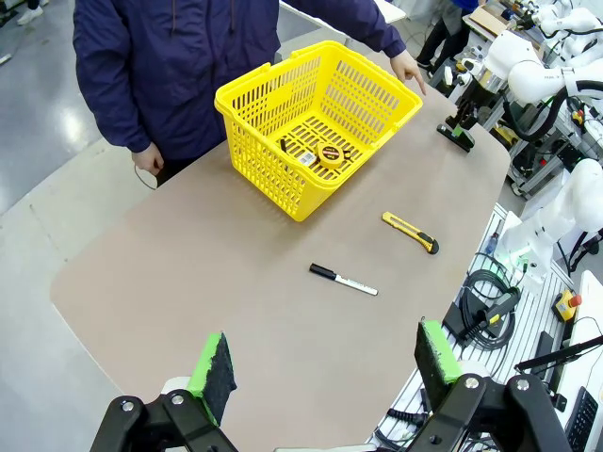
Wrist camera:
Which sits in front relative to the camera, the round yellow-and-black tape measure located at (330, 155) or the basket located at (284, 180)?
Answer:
the basket
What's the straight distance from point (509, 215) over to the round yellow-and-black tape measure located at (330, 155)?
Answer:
approx. 72.2 centimetres
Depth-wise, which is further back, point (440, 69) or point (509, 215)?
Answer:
point (440, 69)
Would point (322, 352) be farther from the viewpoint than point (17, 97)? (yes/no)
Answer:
no
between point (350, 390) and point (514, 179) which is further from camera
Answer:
point (514, 179)
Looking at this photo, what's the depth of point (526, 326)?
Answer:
approx. 84.2 centimetres
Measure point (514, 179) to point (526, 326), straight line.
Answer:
approx. 178.7 centimetres
